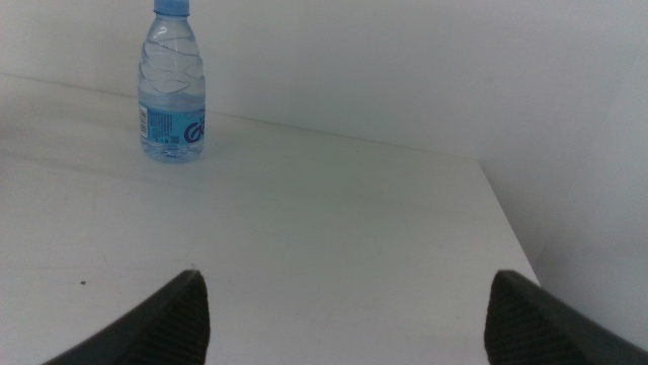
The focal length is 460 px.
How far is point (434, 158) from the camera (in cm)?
64.6
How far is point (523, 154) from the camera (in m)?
0.66
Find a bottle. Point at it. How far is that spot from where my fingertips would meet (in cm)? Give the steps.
Where the fingertips would meet: at (349, 304), depth ≈ 11.9 cm
Bottle: at (172, 79), depth ≈ 45.8 cm
Ahead = object depth − fingertip depth = 45.8 − 11.9 = 33.9 cm
Right of the fingertips ≈ -15.7 cm
Down from the fingertips ≈ -13.3 cm
Total distance = √(ahead² + right² + down²) = √(33.9² + (-15.7)² + (-13.3)²) = 39.7 cm
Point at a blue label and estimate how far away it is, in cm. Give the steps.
Pixel: (167, 127)
Opposite edges: (170, 143), (172, 111)
Apparent size = √((172 − 170)² + (143 − 111)²) = 32 px
Actual size ≈ 3.4 cm
Depth = focal length × actual size / apparent size = 460 × 3.4 / 32 = 48.9 cm
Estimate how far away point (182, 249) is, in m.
0.38
